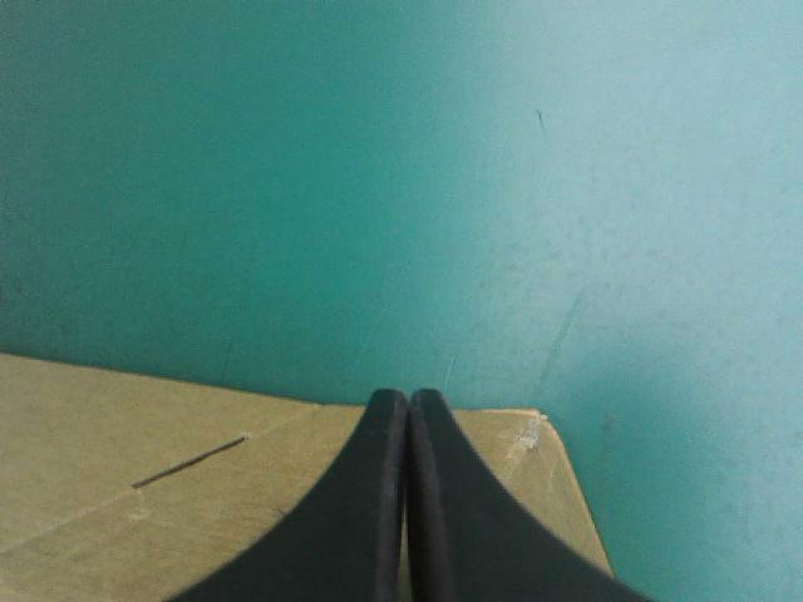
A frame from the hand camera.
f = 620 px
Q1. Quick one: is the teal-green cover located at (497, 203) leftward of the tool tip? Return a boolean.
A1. False

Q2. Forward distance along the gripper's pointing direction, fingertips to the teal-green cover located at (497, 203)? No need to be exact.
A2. Around 7 in.

